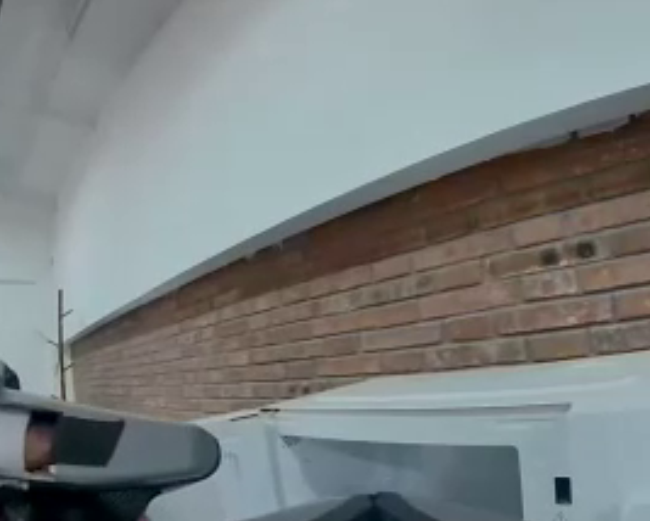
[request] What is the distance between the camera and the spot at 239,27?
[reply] about 1329 millimetres
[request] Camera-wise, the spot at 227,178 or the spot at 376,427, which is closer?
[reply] the spot at 376,427
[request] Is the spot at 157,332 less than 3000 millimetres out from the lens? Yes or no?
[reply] yes
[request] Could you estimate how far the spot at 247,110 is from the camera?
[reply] about 1194 millimetres
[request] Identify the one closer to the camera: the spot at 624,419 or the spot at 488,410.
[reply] the spot at 624,419
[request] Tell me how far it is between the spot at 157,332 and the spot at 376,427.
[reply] about 1737 millimetres
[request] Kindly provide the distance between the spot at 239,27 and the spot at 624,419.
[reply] about 1610 millimetres
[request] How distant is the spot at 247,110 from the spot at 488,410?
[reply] about 1188 millimetres
